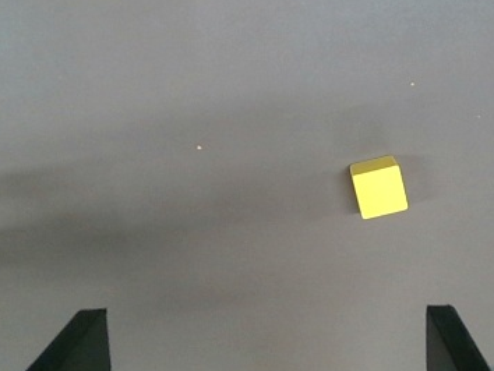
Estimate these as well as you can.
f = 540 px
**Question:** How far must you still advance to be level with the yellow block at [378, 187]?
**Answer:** 38.9 centimetres

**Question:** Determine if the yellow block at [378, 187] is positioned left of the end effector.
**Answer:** no

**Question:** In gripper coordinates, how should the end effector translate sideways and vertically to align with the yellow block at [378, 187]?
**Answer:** 9.2 centimetres right, 5.5 centimetres down

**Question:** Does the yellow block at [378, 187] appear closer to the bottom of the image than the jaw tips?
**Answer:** no

